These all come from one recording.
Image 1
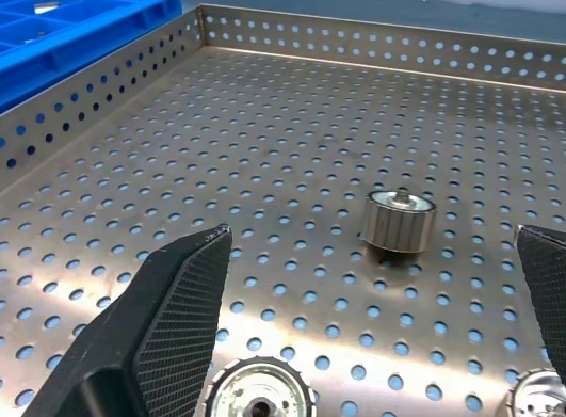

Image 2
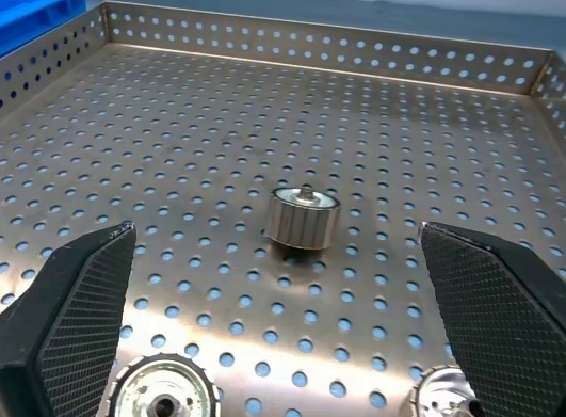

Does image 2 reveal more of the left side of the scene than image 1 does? no
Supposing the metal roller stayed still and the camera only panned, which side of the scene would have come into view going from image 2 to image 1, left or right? left
